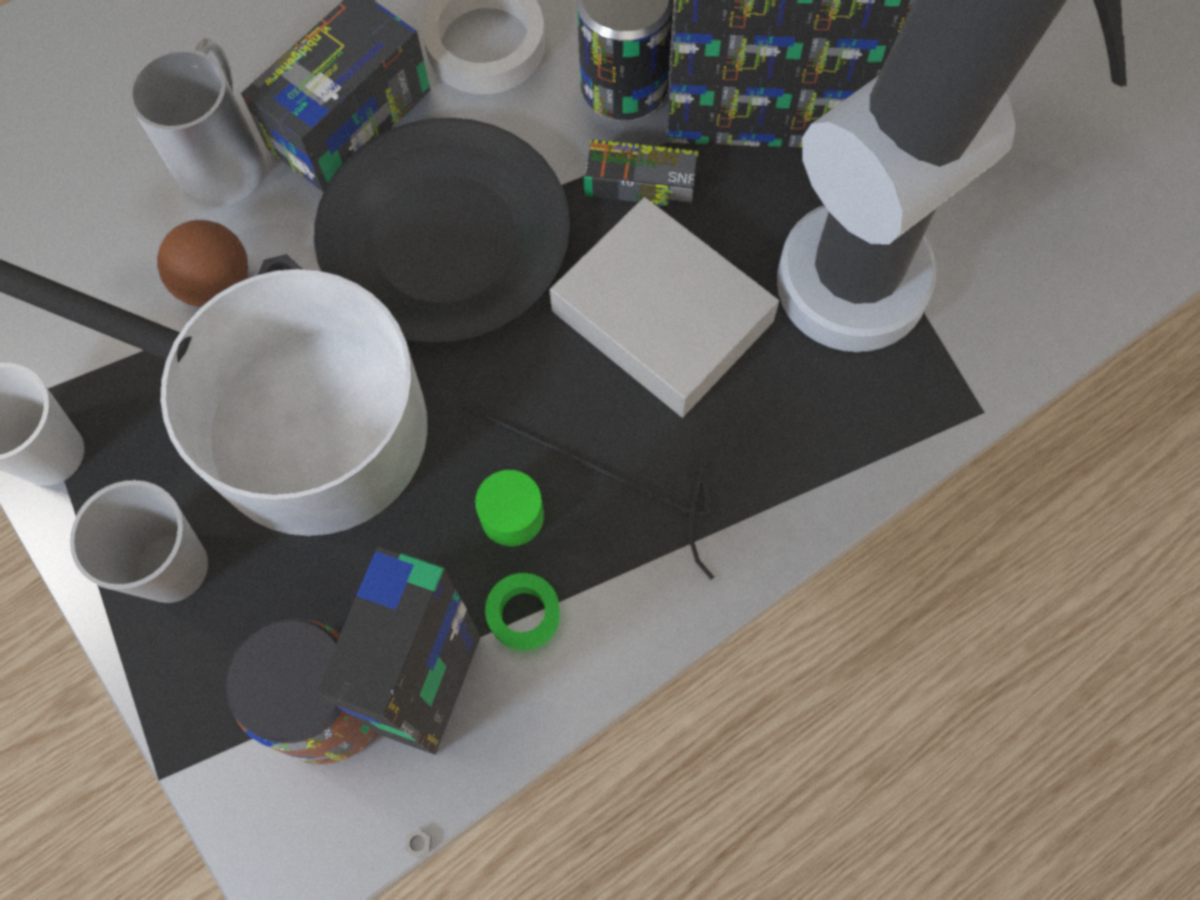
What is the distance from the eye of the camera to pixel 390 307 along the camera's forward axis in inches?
36.90

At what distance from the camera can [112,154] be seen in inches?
39.47

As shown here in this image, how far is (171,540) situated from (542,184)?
0.393 metres

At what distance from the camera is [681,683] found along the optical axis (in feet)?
5.165

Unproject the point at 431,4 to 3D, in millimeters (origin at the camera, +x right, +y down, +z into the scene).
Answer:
(-142, -375, 1021)

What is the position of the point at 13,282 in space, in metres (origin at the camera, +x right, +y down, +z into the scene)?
(-0.402, -0.115, 0.832)

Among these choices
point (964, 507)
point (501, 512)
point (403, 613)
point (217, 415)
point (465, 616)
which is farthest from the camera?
point (964, 507)

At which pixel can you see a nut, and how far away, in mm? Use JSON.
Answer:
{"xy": [412, 837], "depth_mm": 808}

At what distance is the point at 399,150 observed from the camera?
98.1 centimetres

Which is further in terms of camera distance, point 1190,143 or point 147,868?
point 147,868

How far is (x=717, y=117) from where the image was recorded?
3.161ft

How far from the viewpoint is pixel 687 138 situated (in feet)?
3.256

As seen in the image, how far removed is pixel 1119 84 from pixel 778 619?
0.868 metres

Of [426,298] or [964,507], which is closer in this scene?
[426,298]

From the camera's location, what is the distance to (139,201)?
987 millimetres

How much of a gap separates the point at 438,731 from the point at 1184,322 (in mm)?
1377

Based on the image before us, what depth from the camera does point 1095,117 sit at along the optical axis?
1.003m

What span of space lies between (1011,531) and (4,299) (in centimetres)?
125.3
